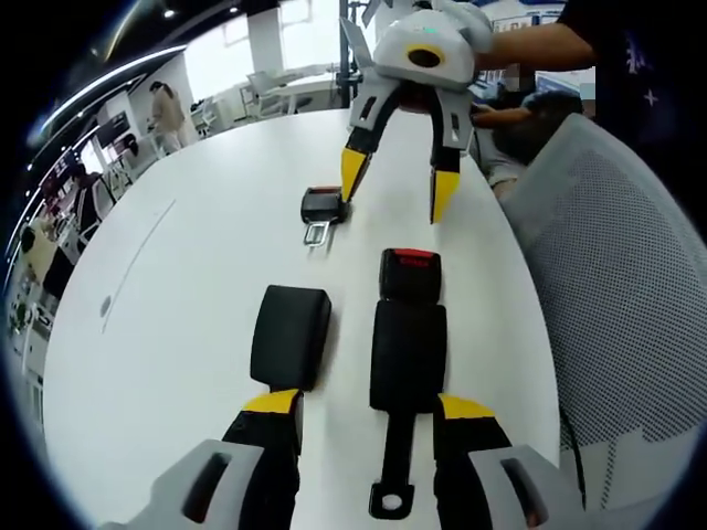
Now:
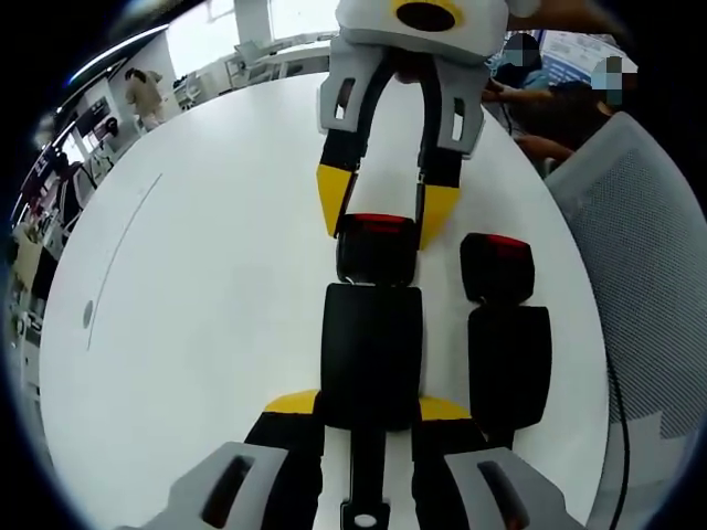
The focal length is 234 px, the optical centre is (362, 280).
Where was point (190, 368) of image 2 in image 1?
[180, 347]
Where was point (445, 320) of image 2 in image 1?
[358, 321]
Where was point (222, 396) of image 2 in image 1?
[198, 366]
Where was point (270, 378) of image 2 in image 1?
[230, 354]
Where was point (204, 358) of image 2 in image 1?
[191, 340]
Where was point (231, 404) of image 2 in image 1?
[202, 372]
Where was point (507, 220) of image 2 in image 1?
[439, 240]
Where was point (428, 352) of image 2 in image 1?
[339, 344]
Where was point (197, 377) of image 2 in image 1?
[183, 353]
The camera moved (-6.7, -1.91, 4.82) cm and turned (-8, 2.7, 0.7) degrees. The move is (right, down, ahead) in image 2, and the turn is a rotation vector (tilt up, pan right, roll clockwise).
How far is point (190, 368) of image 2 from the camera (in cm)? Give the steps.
In image 1: (180, 347)
Lens distortion: too large to triangulate
Estimated depth ≈ 12.8 cm
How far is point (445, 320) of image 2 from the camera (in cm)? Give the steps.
In image 1: (358, 321)
Lens distortion: small
Corrected for the turn = (358, 321) rotated by (8, -2.7, -0.7) degrees = (347, 288)
Shift in x = 347 − 445 = -98 px
Pixels from centre = 347 − 362 = -15 px
Depth = (focal length × move right − pixels from centre × move ahead) / shift = (234 × (-6.7) − (-15) × 4.82) / (-98) = (-1567.8 − (-72.3)) / (-98) = -1495.5 / (-98) = 15.3 cm
